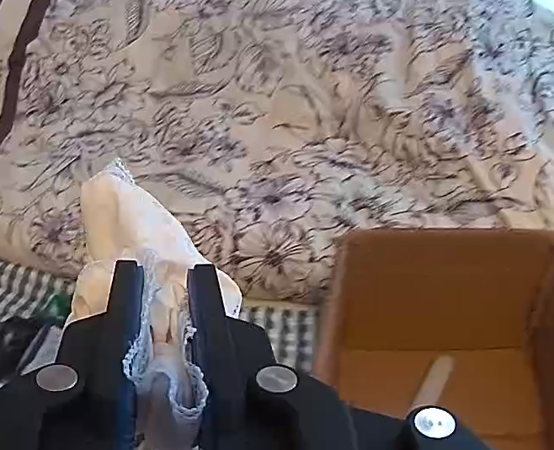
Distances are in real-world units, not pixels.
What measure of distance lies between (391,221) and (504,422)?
25.4 cm

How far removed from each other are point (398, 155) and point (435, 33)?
0.214 meters

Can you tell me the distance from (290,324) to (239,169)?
21.6 cm

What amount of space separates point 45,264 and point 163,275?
544 millimetres

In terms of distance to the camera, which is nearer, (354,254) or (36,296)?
(354,254)

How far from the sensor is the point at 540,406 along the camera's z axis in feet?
1.435

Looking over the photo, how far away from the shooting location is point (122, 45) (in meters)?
0.825

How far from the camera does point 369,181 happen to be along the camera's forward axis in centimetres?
61.7

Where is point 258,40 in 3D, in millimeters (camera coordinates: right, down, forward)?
(-23, -286, 781)

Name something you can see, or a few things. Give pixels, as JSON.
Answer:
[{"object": "cream lace cloth", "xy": [140, 235]}]

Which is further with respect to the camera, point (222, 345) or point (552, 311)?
point (552, 311)

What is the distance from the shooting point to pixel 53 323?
0.505m

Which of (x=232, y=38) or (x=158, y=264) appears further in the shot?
(x=232, y=38)

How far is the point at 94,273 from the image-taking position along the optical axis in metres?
0.127

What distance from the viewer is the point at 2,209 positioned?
0.622 m

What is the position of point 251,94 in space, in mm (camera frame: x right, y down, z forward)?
(-36, -191, 754)

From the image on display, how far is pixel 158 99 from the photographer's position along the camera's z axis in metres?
0.791

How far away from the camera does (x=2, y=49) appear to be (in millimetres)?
807
